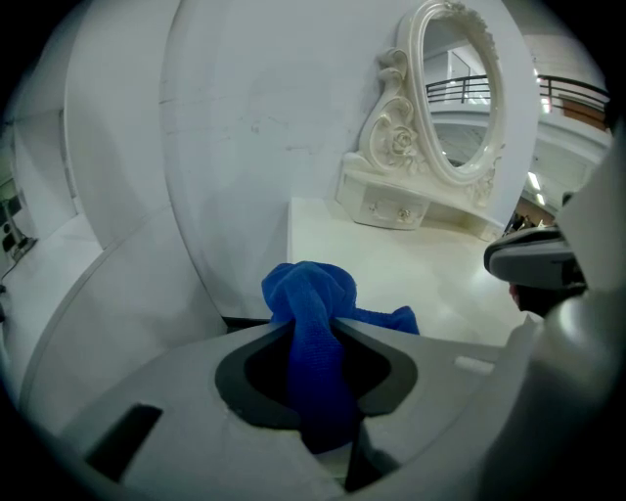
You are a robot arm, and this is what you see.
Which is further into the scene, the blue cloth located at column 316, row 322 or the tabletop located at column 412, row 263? the tabletop
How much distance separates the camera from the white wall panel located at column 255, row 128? 27.0 cm
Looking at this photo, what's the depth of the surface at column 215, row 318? 63.2 cm
